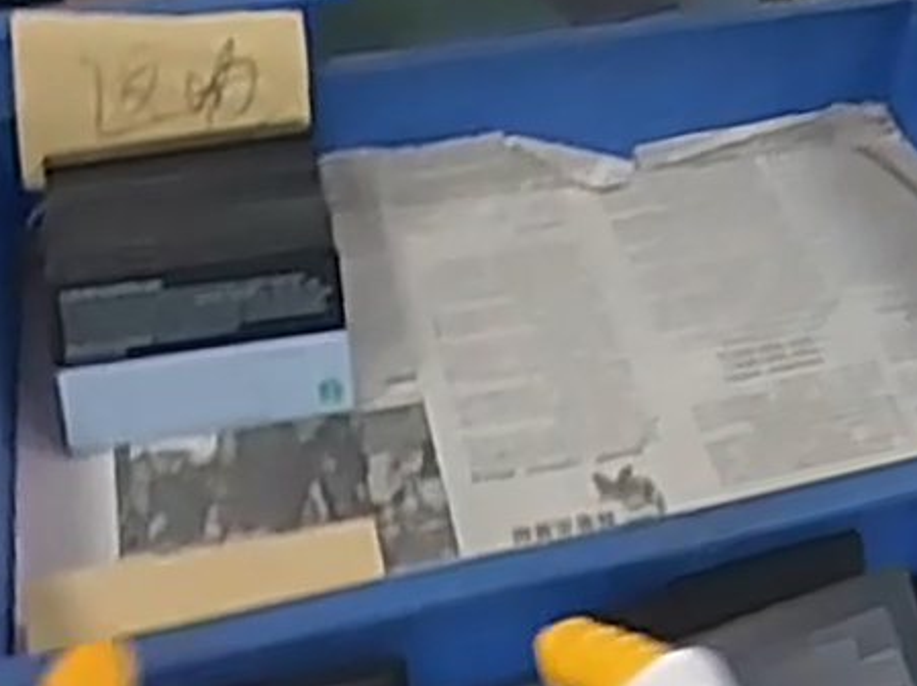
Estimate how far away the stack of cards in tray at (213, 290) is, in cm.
50.5
